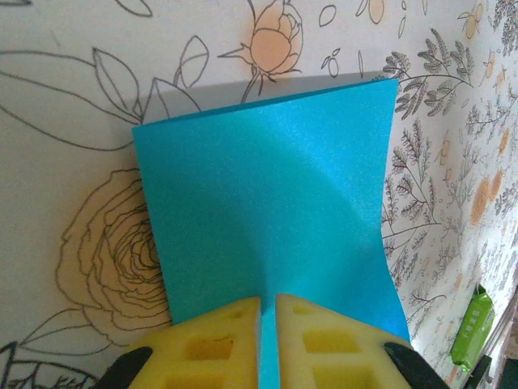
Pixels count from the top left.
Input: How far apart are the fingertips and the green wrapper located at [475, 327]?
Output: Around 29.8 cm to the green wrapper located at [475, 327].
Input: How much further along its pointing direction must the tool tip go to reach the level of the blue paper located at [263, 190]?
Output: I'd say 0.5 cm.
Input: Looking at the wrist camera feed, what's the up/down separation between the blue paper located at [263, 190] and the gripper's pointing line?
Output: Looks like 3.7 cm up.
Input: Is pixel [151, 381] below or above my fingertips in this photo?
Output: In the photo, pixel [151, 381] is below the fingertips.
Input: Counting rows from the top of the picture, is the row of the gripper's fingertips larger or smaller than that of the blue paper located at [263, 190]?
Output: The row number is larger for the gripper's fingertips.
